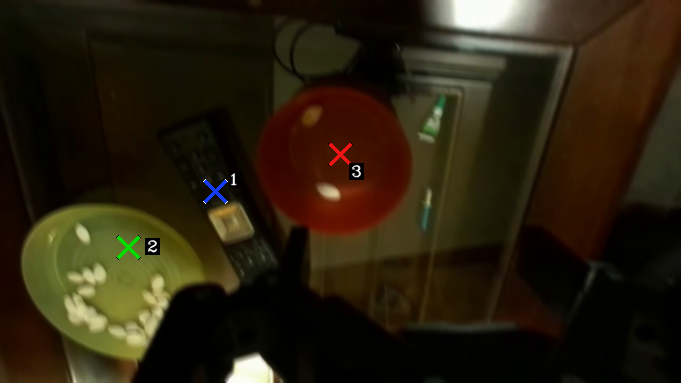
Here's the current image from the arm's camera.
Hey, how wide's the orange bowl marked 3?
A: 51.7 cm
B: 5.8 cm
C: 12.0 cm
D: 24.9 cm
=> C
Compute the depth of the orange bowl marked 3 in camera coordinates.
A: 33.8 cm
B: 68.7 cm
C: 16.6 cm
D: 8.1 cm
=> A
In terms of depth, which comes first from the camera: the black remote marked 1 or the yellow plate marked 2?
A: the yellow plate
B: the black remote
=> B
